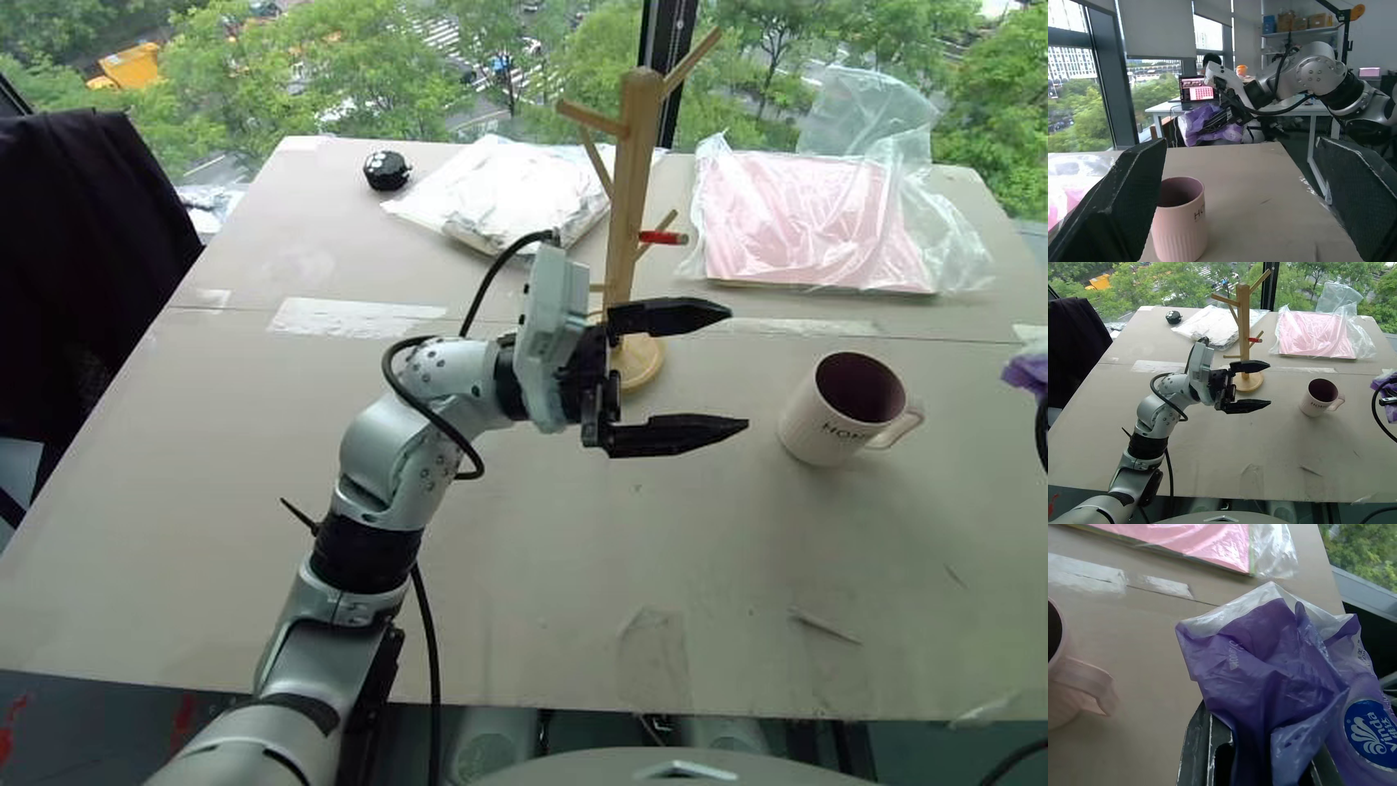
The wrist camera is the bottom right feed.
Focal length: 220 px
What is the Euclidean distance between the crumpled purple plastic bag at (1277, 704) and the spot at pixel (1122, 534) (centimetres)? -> approx. 32.4 cm
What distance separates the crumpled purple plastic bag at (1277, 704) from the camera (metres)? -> approx. 0.064 m
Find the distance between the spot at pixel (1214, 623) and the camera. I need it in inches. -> approx. 3.7 in
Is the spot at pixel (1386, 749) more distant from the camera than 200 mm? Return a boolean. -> false
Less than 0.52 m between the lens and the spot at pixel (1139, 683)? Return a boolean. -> true
